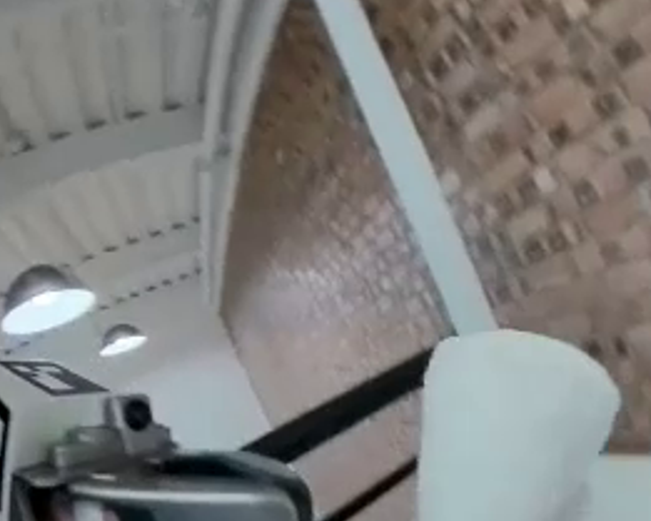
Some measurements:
Q: I'm checking: pixel 303,213 further than 5 metres from the camera?
A: No
Q: Depth estimate for pixel 253,66, please.
A: 2.05 metres
Q: What's the spatial distance between pixel 303,213 and pixel 492,133?
A: 1.31 metres
Q: What is the range offset of pixel 183,325 behind pixel 303,317?
A: 2.91 metres
Q: Not the pixel distance, the real one: how far is pixel 303,317 from pixel 253,66?
A: 1.45 metres
Q: Looking at this photo, is pixel 313,143 or pixel 492,133 farther from where the picture was taken?
A: Pixel 313,143
Q: Quick one: depth of pixel 602,175?
A: 0.58 metres
